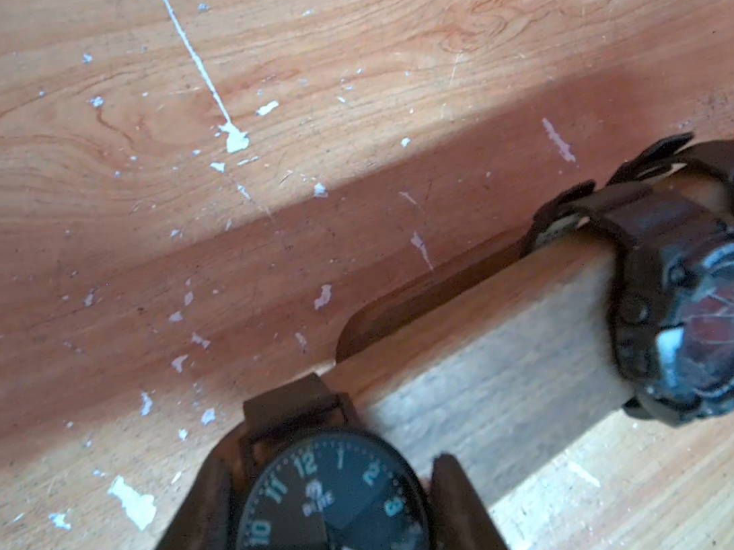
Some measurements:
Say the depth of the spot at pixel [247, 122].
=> 195 millimeters
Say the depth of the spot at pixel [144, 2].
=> 182 millimeters
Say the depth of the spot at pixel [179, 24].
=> 187 millimeters
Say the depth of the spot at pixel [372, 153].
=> 214 millimeters
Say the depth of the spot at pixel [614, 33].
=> 274 millimeters
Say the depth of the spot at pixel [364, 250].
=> 209 millimeters
